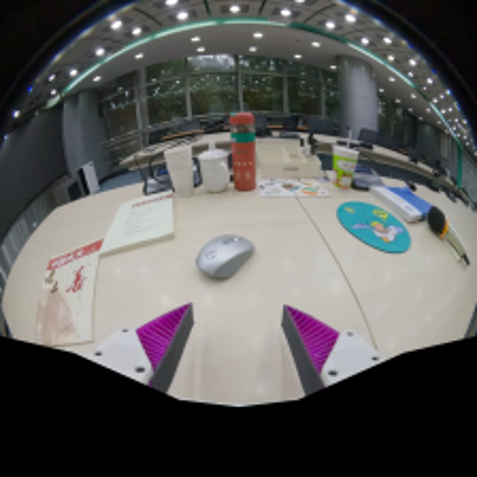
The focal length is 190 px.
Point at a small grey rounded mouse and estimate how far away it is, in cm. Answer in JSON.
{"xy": [220, 256], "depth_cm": 26.3}
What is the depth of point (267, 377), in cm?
15.2
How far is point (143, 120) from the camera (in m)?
3.789
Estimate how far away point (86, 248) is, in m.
0.343
